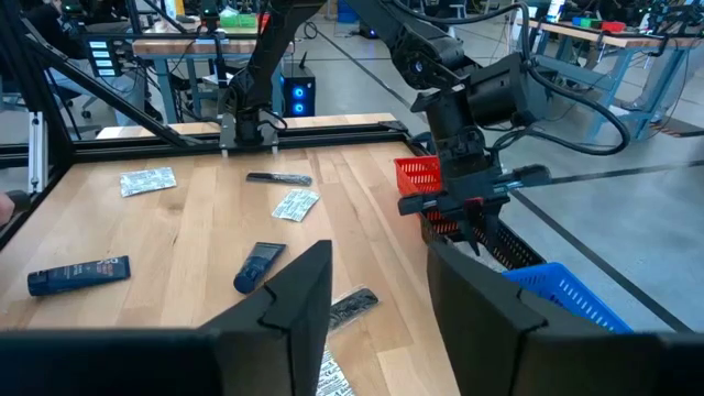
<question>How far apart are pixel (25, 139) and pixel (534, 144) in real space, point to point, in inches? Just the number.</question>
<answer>123.1</answer>
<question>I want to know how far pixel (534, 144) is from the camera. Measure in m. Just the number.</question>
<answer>2.939</answer>
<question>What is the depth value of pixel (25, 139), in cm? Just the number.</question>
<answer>70.4</answer>
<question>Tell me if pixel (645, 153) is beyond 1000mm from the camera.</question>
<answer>yes</answer>
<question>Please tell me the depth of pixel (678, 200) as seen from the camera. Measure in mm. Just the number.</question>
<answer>2283</answer>
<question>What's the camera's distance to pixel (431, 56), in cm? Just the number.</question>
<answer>41.2</answer>
